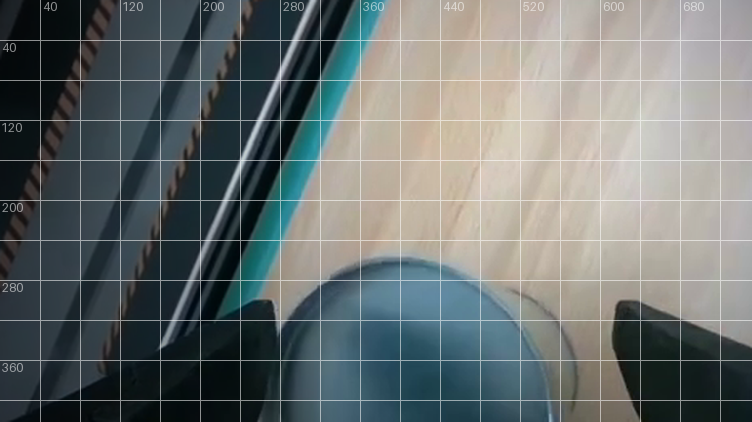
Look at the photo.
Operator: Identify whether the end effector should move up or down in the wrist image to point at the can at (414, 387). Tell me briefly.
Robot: Down, in the camera frame.
